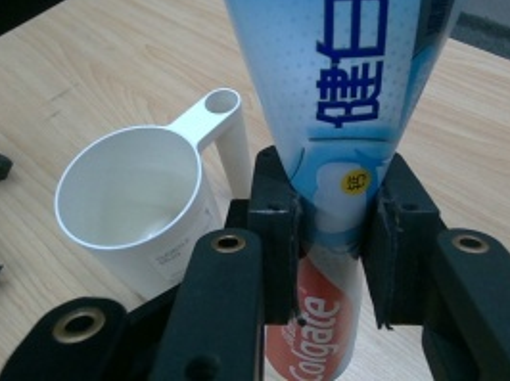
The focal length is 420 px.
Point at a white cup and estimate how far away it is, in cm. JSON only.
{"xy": [135, 198], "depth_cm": 26.2}
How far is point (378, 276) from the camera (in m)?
0.083
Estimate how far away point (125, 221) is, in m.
0.264
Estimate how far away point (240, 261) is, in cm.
6.6
